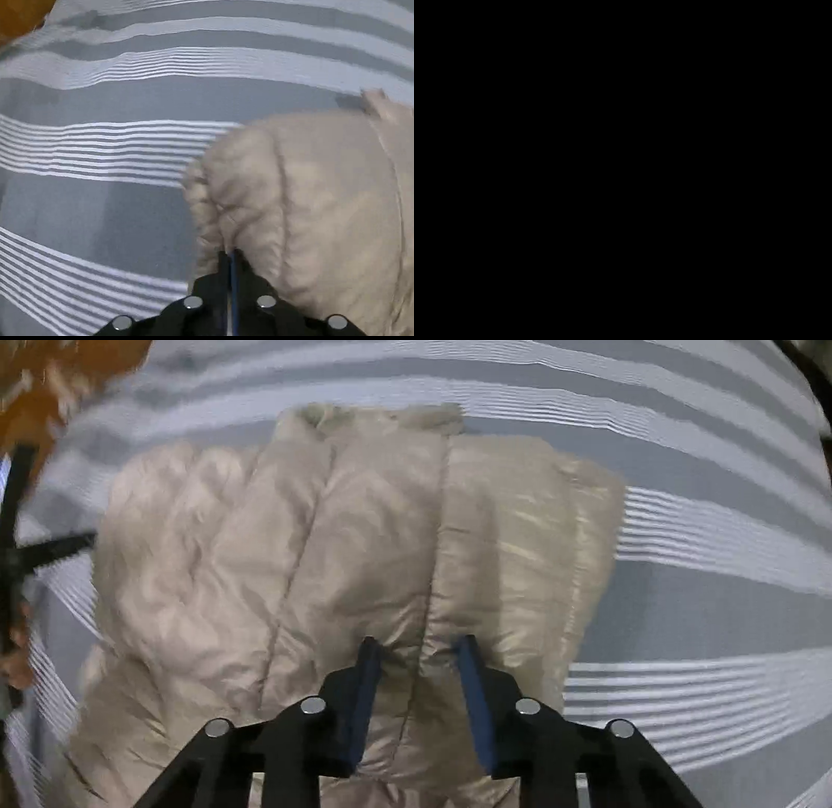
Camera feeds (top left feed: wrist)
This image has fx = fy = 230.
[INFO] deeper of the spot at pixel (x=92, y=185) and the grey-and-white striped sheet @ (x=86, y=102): the grey-and-white striped sheet @ (x=86, y=102)
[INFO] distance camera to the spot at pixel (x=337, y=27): 14.1 inches
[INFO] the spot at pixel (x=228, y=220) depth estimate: 5.2 inches
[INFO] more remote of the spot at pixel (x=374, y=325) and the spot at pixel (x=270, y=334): the spot at pixel (x=374, y=325)
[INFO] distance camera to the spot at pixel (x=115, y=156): 9.6 inches
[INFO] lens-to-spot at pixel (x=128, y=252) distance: 7.3 inches
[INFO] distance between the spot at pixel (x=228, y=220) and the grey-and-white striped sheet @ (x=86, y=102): 11.8 inches
